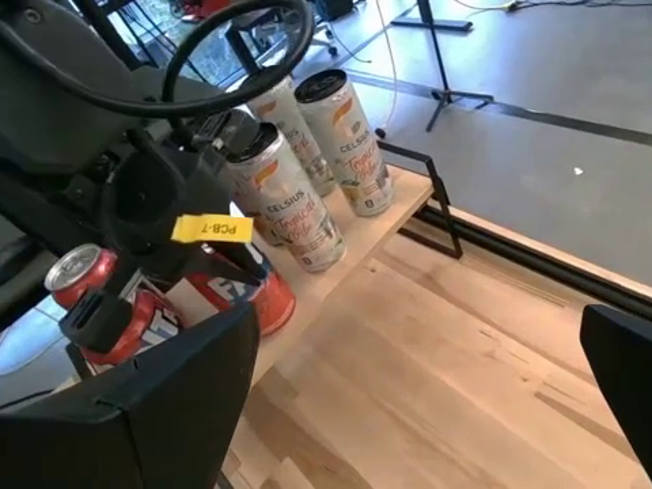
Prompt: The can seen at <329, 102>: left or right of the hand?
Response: Left

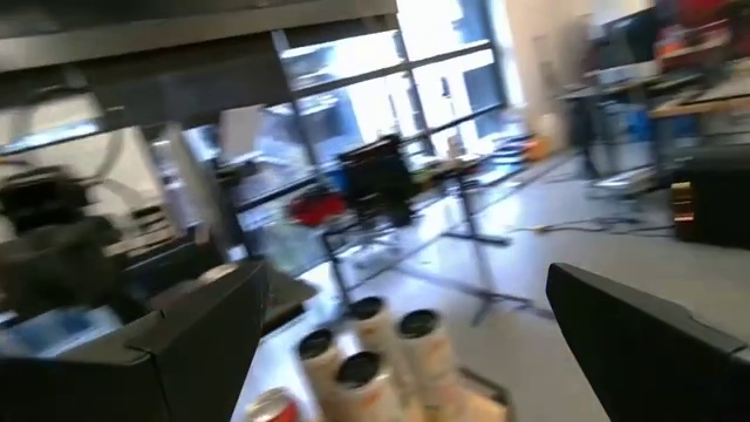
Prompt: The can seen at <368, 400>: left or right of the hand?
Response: Left

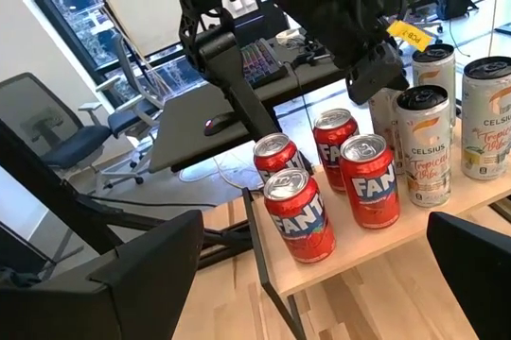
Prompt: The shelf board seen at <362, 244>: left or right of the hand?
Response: Right

